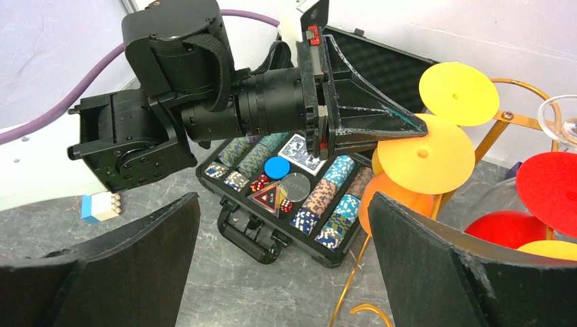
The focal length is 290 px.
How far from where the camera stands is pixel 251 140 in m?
0.616

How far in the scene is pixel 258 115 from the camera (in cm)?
24.6

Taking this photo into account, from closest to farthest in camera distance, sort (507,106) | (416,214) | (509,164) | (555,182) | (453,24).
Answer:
(416,214) < (555,182) < (453,24) < (507,106) < (509,164)

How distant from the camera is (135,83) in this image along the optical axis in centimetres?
83.6

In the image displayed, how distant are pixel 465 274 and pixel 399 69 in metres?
0.529

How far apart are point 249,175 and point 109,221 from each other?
308mm

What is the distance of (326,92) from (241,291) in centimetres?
40.6

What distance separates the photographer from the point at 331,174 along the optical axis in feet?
1.827

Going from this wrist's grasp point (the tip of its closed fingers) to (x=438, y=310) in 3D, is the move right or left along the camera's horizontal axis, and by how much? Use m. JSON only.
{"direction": "right", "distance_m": 0.044}

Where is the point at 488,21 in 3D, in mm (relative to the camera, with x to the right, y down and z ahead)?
(323, -229, 466)

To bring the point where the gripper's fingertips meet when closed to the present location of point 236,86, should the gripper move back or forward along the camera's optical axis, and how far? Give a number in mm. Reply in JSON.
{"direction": "forward", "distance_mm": 91}

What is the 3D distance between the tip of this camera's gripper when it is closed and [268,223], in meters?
0.387

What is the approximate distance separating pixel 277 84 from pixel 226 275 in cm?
40.3

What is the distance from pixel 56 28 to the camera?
2.278ft

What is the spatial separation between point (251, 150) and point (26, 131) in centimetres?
40.1

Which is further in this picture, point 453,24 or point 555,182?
point 453,24

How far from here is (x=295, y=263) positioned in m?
0.535

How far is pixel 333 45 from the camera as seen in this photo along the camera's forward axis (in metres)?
0.258

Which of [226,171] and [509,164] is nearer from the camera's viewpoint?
[226,171]

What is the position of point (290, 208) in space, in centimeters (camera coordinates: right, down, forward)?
(0.7, 8.1, 53.7)

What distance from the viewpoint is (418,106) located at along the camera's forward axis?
1.740 feet

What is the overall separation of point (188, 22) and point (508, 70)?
555mm

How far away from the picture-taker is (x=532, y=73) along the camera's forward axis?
49.3 cm

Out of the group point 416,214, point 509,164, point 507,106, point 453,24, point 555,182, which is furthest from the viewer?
point 509,164

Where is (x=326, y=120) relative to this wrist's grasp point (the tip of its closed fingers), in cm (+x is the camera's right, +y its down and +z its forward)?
(3.1, -5.0, 7.3)

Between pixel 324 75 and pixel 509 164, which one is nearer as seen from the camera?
pixel 324 75

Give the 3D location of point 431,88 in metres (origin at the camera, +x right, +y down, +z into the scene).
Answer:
(0.140, -0.073, 0.285)
